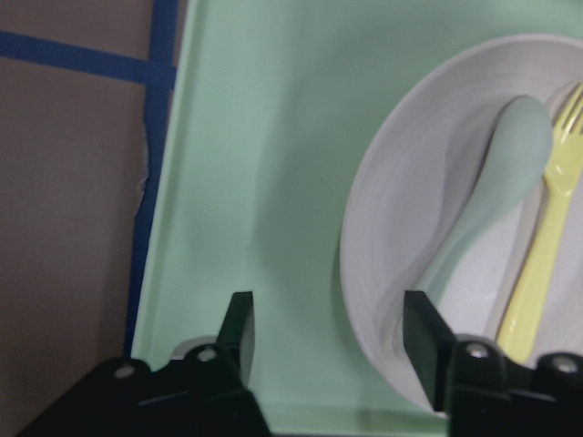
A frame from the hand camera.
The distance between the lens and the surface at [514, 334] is 10 inches.
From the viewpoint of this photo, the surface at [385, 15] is 8 inches away.
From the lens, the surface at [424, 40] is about 8 inches away.
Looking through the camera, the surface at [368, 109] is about 8 inches away.
